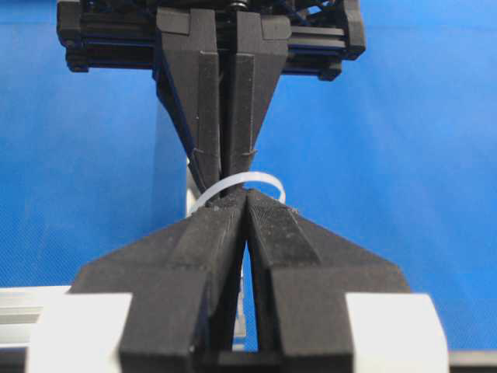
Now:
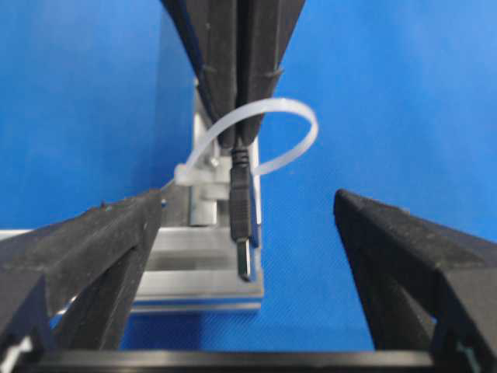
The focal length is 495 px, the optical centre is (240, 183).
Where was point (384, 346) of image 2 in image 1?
on the gripper
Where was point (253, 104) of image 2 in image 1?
[234, 176]
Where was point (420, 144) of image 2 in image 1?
[372, 215]
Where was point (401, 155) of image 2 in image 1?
[357, 224]
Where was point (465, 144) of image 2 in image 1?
[409, 214]
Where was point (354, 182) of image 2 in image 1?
hidden
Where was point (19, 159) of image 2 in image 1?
[40, 234]
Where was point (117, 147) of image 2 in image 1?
[123, 222]
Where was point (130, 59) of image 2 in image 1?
[133, 153]
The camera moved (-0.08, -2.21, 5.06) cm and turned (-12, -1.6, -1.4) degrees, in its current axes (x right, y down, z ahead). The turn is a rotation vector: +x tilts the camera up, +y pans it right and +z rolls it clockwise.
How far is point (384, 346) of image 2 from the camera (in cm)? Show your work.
In image 1: it moves with the camera, so can't triangulate
Estimated depth ~ 12.0 cm
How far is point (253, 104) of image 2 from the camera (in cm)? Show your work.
In image 1: (234, 176)
Lens distortion: small
Without the rotation = (234, 176) rotated by (12, 1.6, 1.4) degrees = (249, 70)
Disparity in y = 70 - 104 = -34 px
Pixels from centre = 70 - 183 = -113 px
Depth = (focal length * move down - pixels from centre * move ahead) / disparity = (495 * (-2.21) - (-113) * 5.06) / (-34) = (-1093.95 - (-571.78)) / (-34) = -522.17 / (-34) = 15.4 cm
